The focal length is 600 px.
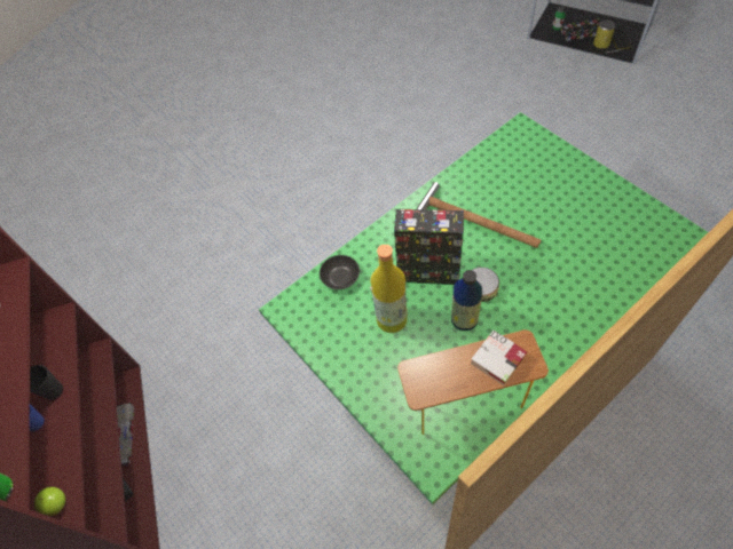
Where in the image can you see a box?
[428, 245]

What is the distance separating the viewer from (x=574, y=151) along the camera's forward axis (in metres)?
1.703

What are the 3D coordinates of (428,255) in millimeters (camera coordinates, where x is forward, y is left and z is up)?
(1402, -146, 44)

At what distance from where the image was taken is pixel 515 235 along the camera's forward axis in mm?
1541

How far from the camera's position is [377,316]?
1.410m

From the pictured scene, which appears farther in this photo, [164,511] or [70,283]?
[70,283]

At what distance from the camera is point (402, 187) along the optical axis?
2564 millimetres

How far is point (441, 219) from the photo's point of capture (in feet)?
4.387

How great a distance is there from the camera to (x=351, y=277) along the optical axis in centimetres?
153.7

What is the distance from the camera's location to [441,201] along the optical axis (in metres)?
1.615

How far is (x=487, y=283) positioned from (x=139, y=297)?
4.947 feet

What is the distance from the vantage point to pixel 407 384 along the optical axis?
1.171 m

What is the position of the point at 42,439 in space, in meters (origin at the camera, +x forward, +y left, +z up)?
(1.570, 0.846, -0.433)

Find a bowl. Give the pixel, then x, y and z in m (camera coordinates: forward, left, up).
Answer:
(339, 272), at (1.548, 0.069, 0.004)

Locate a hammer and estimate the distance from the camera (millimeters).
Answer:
(475, 217), 1579 millimeters

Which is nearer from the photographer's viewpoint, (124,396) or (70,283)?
(124,396)

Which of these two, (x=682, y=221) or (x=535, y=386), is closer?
(x=535, y=386)

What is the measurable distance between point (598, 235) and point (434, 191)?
1.447 feet

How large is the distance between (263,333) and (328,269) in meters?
0.790

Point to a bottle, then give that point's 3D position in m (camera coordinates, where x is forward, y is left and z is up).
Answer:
(388, 293), at (1.288, -0.048, -0.041)

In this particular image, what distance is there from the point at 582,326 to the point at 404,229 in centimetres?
48.8
